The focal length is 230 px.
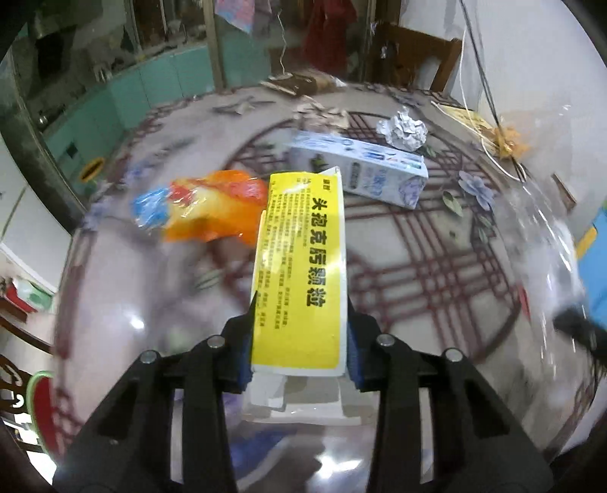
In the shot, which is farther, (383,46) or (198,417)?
(383,46)

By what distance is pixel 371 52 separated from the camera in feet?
2.42

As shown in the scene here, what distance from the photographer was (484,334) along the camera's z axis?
160 millimetres

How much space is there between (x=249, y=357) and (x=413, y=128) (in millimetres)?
338

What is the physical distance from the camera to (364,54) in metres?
0.79

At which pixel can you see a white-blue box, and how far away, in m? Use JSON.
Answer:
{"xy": [364, 171], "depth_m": 0.226}

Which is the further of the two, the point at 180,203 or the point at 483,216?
the point at 483,216

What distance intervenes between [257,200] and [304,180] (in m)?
0.10

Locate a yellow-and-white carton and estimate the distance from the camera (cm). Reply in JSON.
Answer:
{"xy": [304, 266], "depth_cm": 10.2}

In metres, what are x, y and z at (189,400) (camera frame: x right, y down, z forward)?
(-0.031, 0.045, 0.047)

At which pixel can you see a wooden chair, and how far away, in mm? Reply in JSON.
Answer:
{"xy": [414, 57], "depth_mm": 575}

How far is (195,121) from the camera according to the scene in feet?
1.24

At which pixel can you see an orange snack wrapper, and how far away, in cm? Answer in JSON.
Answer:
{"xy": [213, 209], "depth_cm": 18.0}

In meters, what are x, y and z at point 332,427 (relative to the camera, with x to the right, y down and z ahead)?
(0.022, 0.139, 0.128)

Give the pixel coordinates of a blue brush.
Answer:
[258,451]

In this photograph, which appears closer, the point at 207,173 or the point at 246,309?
the point at 246,309

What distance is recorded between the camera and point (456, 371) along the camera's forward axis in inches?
2.07

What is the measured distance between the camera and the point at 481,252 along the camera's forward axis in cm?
21.2

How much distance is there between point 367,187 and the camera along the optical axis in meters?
0.24

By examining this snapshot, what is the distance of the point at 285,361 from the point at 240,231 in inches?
5.63

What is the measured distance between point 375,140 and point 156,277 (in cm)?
34.7

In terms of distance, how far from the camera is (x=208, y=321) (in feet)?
0.57

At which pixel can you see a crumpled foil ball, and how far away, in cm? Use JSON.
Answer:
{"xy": [402, 129], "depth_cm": 28.3}
